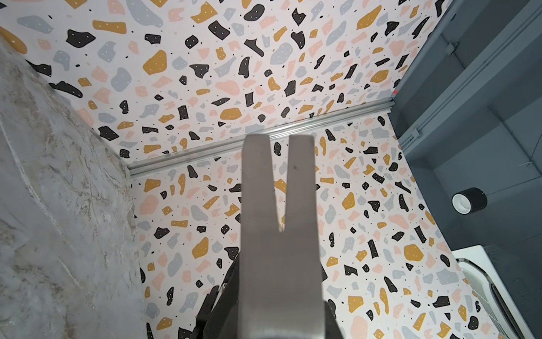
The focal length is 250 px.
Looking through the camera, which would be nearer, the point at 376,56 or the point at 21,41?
the point at 21,41

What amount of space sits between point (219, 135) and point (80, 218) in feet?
1.482

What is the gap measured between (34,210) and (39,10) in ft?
0.925

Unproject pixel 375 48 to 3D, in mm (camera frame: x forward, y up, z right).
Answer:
(733, 322, 298)

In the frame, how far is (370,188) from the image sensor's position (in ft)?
2.979

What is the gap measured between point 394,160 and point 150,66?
87.1 cm

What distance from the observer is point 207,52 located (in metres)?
0.543

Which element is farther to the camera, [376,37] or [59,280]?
[376,37]

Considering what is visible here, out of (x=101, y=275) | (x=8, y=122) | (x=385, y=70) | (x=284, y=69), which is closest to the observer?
(x=8, y=122)

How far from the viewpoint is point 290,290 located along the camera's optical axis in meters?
0.069

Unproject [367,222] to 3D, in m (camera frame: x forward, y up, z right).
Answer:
(0.859, -0.171, 0.330)

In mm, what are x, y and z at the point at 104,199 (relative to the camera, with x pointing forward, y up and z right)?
(526, -60, -352)

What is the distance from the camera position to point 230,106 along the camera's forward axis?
0.709 metres

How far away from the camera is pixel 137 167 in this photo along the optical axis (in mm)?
764

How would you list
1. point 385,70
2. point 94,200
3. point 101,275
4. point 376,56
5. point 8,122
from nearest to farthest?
point 8,122, point 101,275, point 94,200, point 376,56, point 385,70

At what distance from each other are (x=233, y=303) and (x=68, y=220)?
352mm

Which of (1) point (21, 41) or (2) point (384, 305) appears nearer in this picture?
(1) point (21, 41)

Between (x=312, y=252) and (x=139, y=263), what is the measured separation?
668 millimetres

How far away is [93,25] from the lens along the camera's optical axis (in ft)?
1.394

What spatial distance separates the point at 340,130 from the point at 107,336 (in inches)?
34.55

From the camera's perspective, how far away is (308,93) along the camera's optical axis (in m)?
0.795

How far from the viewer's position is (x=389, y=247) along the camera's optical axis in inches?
33.15

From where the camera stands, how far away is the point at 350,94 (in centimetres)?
88.9
